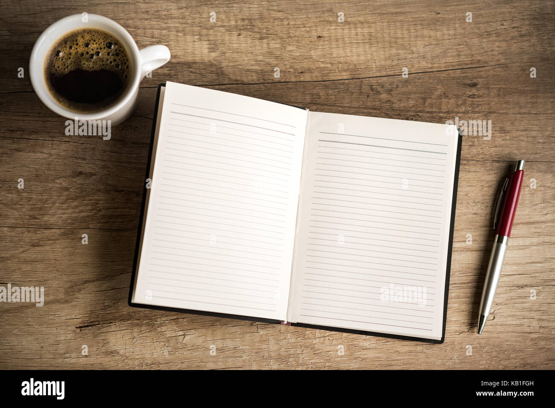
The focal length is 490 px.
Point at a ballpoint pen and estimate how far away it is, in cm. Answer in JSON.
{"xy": [501, 240], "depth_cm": 42.2}
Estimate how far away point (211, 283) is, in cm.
38.2
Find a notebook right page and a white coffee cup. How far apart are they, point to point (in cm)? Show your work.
Notebook right page: at (373, 225), depth ≈ 40.1 cm
White coffee cup: at (135, 65), depth ≈ 35.8 cm
Offset across the image ≈ 21.7 cm
Depth offset = 40.1 - 35.8 = 4.3 cm
Straight-line distance = √(offset across the image² + depth offset²) = √(21.7² + 4.3²) = 22.1 cm
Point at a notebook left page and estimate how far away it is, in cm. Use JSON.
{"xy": [221, 204], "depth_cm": 38.4}
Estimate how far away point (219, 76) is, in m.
0.430
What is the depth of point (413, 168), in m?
0.403
